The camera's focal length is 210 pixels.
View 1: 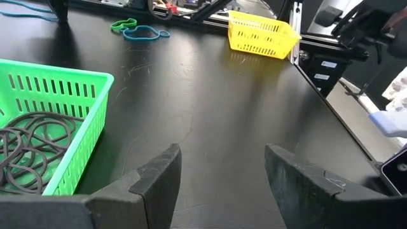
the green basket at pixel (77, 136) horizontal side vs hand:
left
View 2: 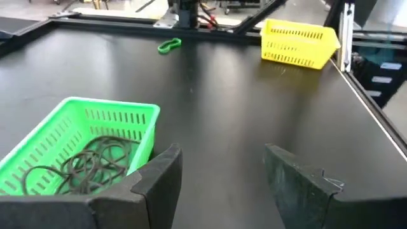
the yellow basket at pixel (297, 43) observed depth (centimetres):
41.2
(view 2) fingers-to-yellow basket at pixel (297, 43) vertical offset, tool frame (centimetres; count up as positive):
5.3
